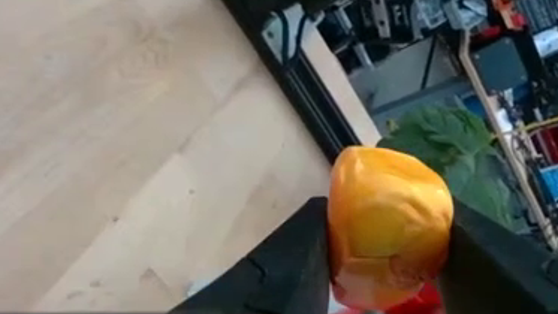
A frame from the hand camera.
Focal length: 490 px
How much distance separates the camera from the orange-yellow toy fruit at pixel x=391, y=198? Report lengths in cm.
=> about 8.9 centimetres
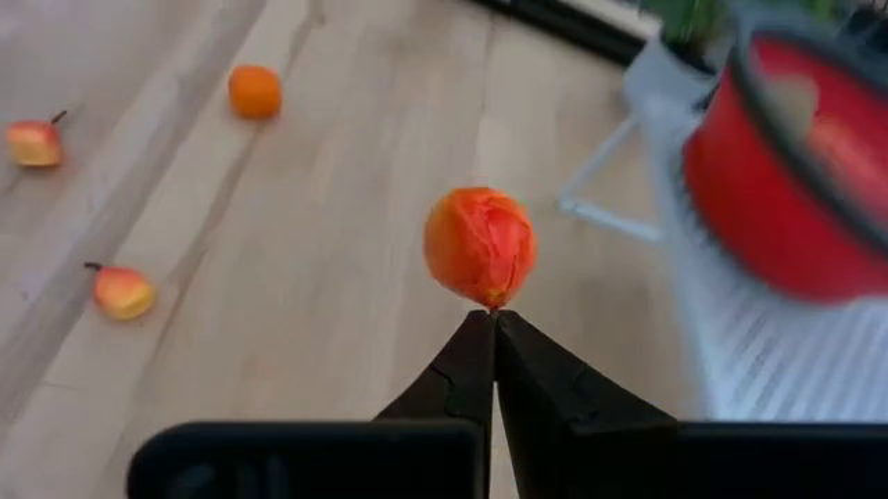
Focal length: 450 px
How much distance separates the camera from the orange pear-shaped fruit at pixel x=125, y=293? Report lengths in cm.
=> about 25.1 centimetres
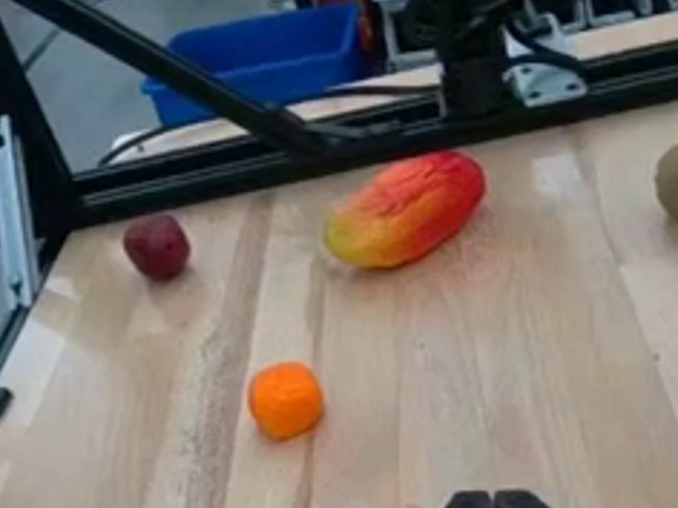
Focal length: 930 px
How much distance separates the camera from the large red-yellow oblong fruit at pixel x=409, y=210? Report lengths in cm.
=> about 60.6 centimetres
